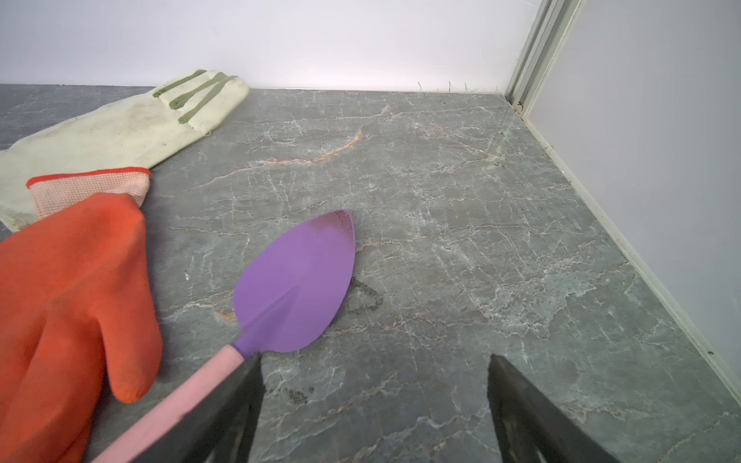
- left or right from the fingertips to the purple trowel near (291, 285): left
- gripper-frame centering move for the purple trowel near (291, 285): left by 54 mm and down by 26 mm
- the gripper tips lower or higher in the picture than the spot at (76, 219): lower
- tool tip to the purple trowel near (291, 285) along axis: 77 mm
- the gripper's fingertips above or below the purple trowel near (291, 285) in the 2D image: below
